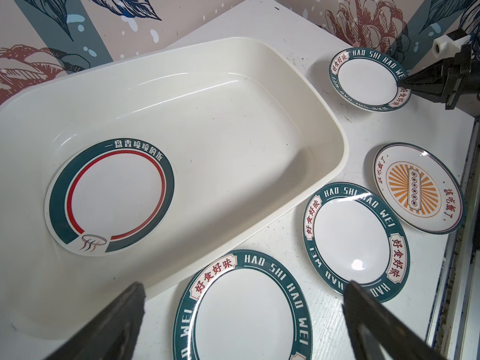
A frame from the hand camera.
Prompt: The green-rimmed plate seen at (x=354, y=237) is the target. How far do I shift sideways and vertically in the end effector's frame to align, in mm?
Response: right by 193 mm, down by 160 mm

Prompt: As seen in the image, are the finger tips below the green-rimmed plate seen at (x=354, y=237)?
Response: yes

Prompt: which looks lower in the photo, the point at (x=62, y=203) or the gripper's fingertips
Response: the gripper's fingertips

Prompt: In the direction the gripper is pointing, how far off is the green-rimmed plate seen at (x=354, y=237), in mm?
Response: roughly 202 mm

